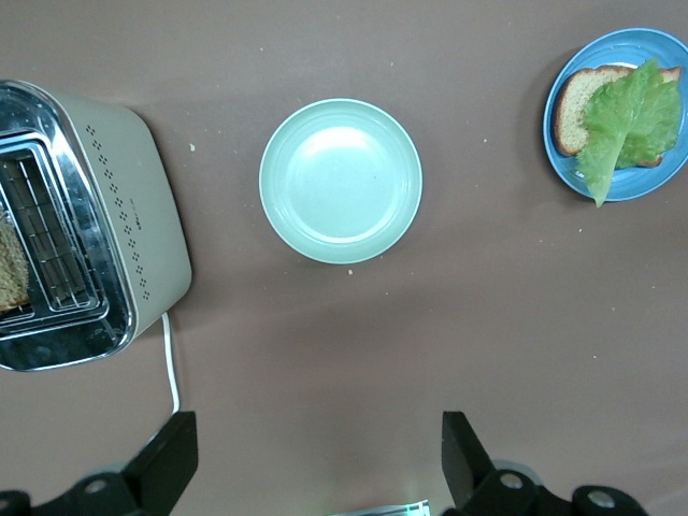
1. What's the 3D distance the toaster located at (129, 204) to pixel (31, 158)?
Around 83mm.
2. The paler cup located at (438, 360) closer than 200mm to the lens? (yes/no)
No paler cup visible.
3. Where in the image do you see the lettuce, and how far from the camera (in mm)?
(629, 113), 473mm
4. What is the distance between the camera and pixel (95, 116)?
Around 381mm.
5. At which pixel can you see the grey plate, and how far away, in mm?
Grey plate not visible.
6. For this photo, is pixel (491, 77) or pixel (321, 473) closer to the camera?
Pixel (491, 77).
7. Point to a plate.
(645, 184)
